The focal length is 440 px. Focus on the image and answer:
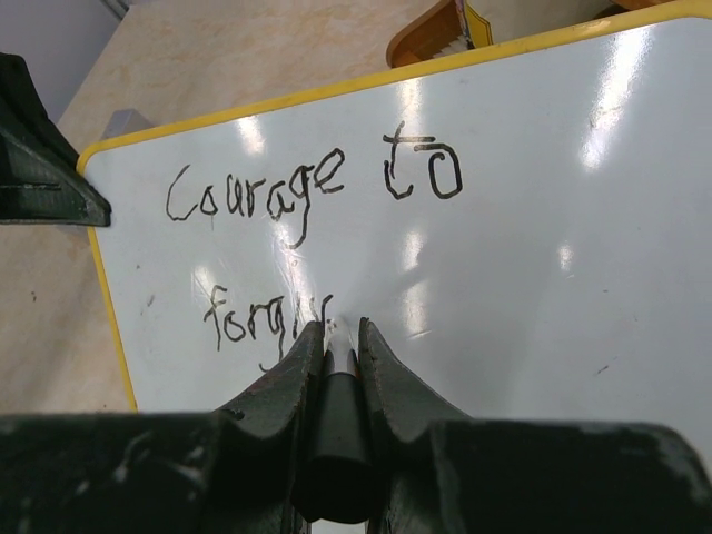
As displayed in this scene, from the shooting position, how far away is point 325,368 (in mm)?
119

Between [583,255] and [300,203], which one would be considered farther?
[300,203]

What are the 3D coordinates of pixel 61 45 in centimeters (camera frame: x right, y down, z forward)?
(-49.1, -37.7, 72.0)

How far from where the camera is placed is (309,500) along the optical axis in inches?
3.06

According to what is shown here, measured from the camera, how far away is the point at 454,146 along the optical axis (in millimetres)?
193

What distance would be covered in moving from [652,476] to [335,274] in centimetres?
19.8

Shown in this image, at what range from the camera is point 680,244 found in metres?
0.168

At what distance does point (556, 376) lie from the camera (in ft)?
0.637

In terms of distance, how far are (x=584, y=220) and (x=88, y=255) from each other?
547 mm

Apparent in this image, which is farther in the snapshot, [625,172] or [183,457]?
[625,172]

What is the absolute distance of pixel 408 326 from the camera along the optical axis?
0.709 ft

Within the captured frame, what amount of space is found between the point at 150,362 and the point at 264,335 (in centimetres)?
9.8

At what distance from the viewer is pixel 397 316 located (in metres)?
0.218

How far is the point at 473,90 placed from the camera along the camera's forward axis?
0.185 metres

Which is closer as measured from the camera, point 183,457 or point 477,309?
point 183,457

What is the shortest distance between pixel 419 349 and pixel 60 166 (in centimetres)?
25.0

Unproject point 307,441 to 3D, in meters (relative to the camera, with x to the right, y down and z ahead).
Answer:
(-0.009, 0.031, 0.078)

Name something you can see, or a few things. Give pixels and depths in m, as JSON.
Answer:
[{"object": "marker", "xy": [334, 427], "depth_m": 0.085}]
